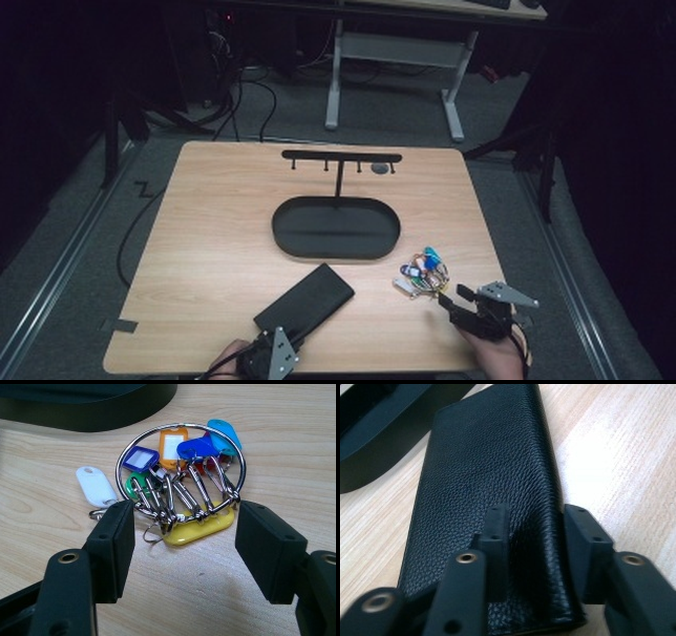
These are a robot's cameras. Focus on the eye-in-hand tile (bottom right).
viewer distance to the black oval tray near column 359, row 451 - 0.20m
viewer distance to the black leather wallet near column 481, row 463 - 0.15m
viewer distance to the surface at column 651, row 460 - 0.12m
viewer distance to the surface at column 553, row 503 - 0.10m
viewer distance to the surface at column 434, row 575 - 0.11m
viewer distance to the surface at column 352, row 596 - 0.15m
